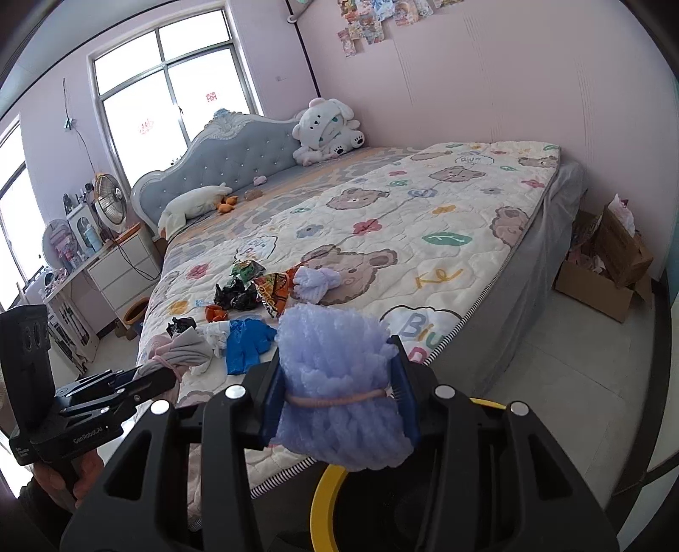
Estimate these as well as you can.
pixel x=238, y=167 depth ... 2.03m
closer: pixel x=492, y=378 or pixel x=444, y=156 ... Pixel x=492, y=378
more remote of pixel x=337, y=108 and pixel x=504, y=232 ... Pixel x=337, y=108
3D dist pixel x=492, y=378 to pixel x=238, y=167 ... 2.31m
camera depth of pixel x=227, y=353 ... 0.37m
pixel x=297, y=231 distance to camera ... 0.78m
